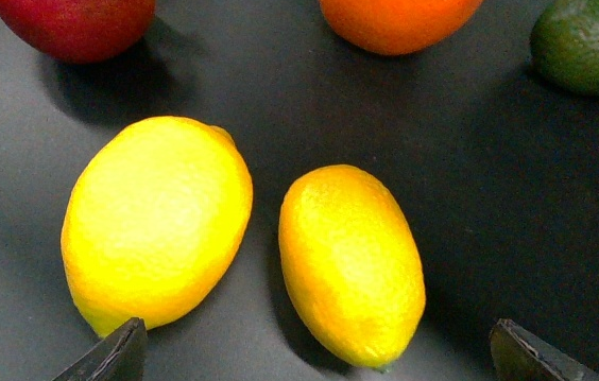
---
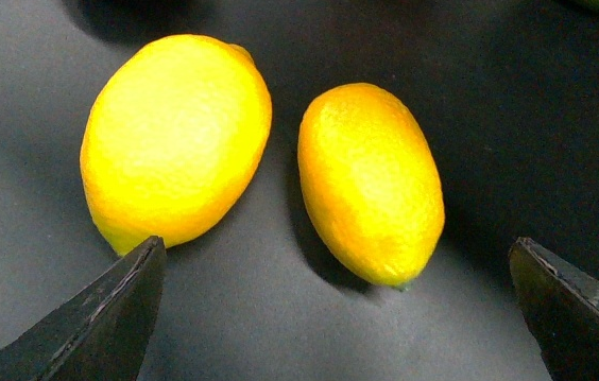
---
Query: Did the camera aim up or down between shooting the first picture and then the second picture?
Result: down
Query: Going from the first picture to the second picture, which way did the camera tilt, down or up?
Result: down
